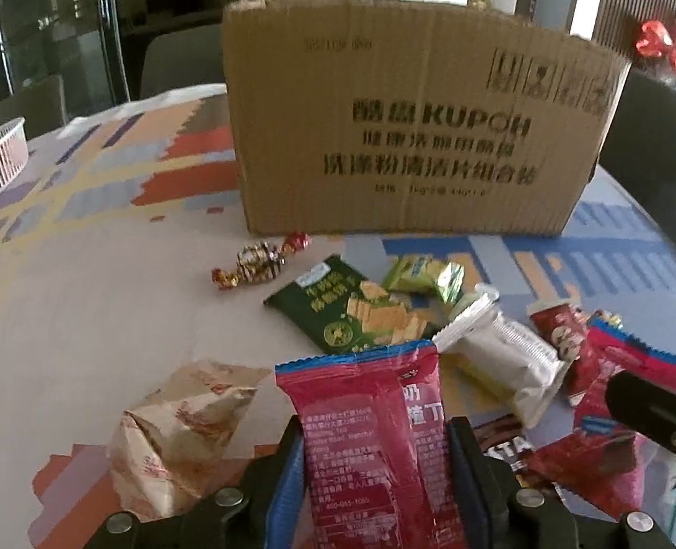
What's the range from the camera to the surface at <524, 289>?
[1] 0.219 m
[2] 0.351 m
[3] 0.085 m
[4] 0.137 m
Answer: [1] 0.219 m
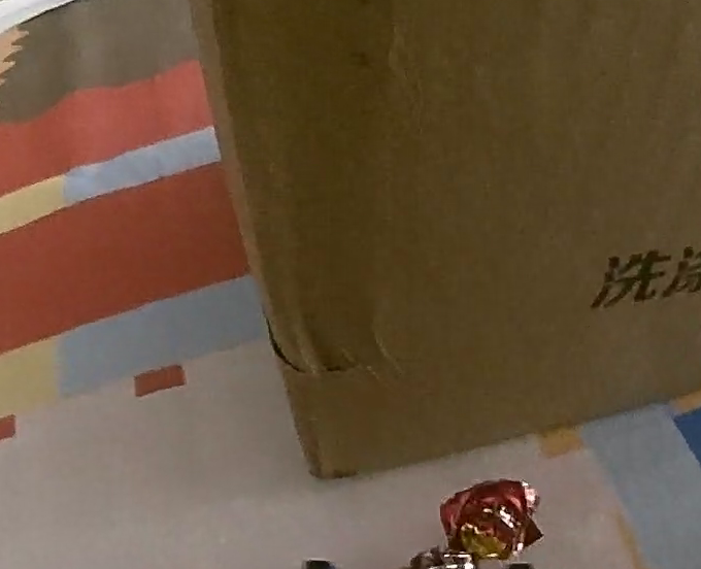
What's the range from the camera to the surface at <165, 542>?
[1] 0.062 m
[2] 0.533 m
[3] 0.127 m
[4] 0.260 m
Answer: [3] 0.127 m
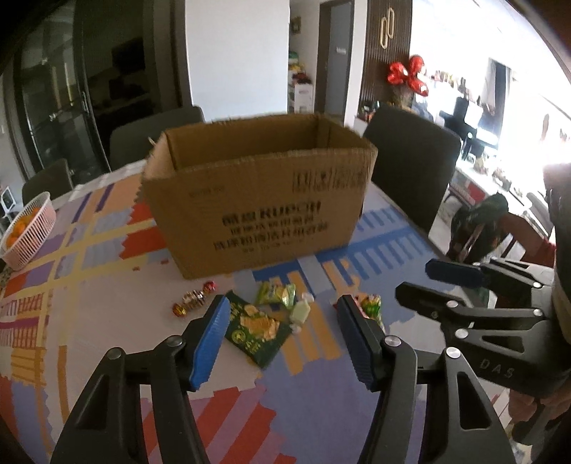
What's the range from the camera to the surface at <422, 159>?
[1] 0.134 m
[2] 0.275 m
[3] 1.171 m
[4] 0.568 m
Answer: [4] 0.568 m
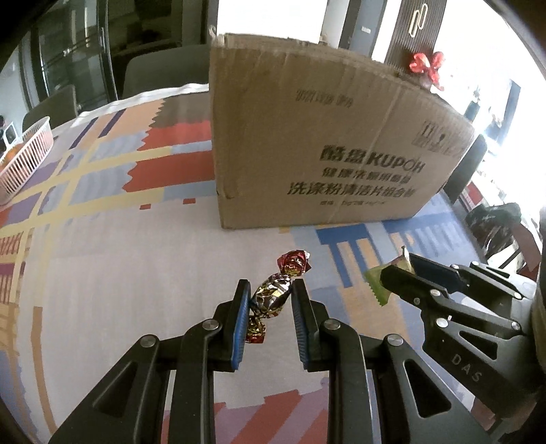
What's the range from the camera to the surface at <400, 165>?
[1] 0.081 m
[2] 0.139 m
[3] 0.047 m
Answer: [2] 0.139 m
